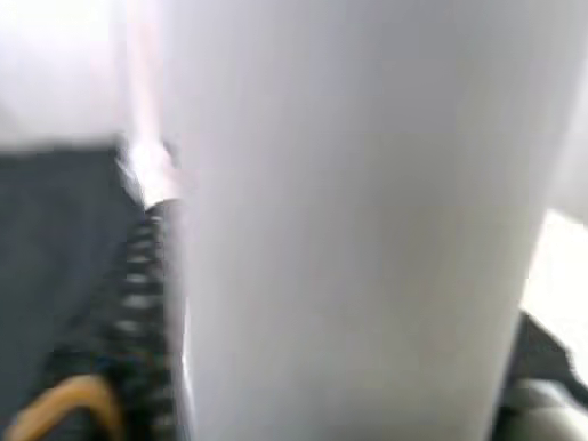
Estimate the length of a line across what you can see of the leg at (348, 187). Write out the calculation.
Physical span ≈ 4.6 cm
Endpoints: (185, 187), (548, 187)
Apparent span = 548 - 185 = 363 px
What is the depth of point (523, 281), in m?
0.064
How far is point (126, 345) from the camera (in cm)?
6.7
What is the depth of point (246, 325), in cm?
6.3
